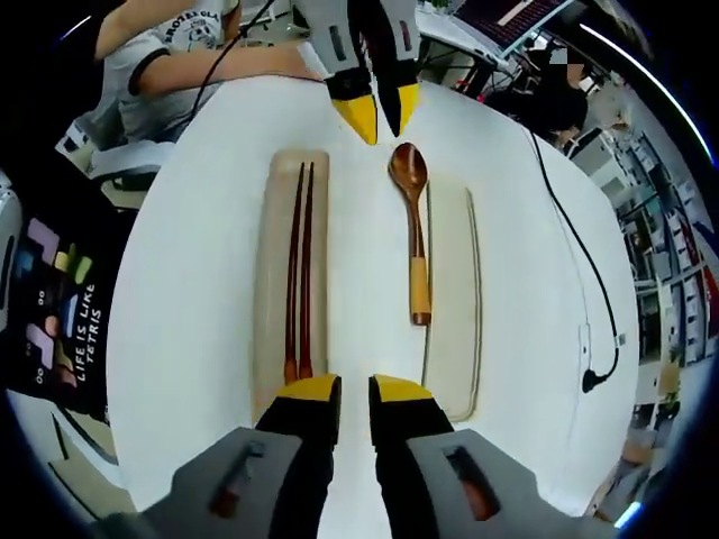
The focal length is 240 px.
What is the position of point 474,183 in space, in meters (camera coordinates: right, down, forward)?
(0.140, -0.102, 0.245)

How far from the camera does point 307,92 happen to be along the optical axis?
9.74 inches

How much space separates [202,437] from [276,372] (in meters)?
0.089

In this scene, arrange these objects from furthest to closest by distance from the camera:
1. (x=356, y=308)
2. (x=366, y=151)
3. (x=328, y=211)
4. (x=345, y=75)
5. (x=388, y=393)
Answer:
(x=366, y=151), (x=328, y=211), (x=356, y=308), (x=345, y=75), (x=388, y=393)

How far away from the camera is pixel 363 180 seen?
21.1cm

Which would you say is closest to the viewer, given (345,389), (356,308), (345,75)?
(345,75)

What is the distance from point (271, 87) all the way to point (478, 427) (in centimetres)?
46.8

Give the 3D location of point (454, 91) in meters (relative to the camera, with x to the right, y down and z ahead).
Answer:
(0.187, -0.343, 0.333)

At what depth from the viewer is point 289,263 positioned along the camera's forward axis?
171mm

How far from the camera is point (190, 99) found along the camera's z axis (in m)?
0.318

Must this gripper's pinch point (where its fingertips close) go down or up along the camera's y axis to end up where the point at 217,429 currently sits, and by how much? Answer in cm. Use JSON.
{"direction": "down", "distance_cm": 6.3}

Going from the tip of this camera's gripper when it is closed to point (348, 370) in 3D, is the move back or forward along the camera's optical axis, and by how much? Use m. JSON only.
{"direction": "forward", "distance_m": 0.029}

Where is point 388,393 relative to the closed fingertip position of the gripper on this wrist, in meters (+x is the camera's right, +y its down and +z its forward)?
(0.001, -0.005, -0.042)

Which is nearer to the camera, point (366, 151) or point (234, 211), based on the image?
point (234, 211)

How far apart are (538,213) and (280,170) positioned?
0.341 m

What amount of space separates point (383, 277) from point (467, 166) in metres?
0.191

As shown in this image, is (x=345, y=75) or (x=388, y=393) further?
(x=345, y=75)

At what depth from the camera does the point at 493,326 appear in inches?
7.53

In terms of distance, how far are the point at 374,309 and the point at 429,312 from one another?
43 mm

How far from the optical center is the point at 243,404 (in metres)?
0.134

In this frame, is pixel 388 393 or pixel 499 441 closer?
pixel 388 393

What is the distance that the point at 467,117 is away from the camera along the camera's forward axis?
302mm

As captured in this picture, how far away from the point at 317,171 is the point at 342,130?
0.071 meters

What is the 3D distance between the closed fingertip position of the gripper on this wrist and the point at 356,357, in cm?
3.6

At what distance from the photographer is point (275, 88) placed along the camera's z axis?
0.243 metres

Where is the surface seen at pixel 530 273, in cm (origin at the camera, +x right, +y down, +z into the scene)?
(20.2, 0.5, 22.3)

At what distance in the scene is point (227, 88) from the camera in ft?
0.764
